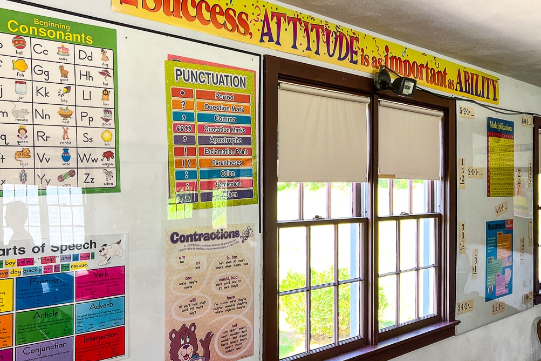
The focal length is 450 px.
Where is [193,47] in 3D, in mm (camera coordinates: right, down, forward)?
(-376, -650, 2172)

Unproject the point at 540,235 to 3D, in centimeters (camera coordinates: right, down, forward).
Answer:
(296, 61, 502)

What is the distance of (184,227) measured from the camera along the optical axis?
2132 millimetres

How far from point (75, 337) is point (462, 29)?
9.65ft

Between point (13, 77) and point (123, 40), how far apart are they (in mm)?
485

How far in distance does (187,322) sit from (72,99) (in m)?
1.15

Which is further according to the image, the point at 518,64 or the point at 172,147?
the point at 518,64

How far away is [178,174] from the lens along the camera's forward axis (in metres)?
2.10

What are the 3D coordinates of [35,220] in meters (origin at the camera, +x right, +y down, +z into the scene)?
(-0.92, 0.16, 1.69)

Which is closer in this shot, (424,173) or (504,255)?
(424,173)

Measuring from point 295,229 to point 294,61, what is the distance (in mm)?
984

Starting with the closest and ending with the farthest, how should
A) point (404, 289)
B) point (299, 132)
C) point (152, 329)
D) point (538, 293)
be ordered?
point (152, 329), point (299, 132), point (404, 289), point (538, 293)

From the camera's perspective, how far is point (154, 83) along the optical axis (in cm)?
202

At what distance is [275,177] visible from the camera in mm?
2475

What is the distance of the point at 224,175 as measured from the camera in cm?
227

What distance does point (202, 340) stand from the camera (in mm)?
2190

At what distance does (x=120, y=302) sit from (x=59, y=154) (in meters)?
0.68

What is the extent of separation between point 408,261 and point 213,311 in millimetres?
1806

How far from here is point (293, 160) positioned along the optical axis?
8.51ft

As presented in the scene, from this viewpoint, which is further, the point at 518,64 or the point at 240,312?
the point at 518,64

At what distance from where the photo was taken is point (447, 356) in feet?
12.1

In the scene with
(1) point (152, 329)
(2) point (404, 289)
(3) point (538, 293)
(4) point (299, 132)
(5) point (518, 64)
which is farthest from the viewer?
(3) point (538, 293)

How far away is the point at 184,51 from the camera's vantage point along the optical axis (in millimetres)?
2137
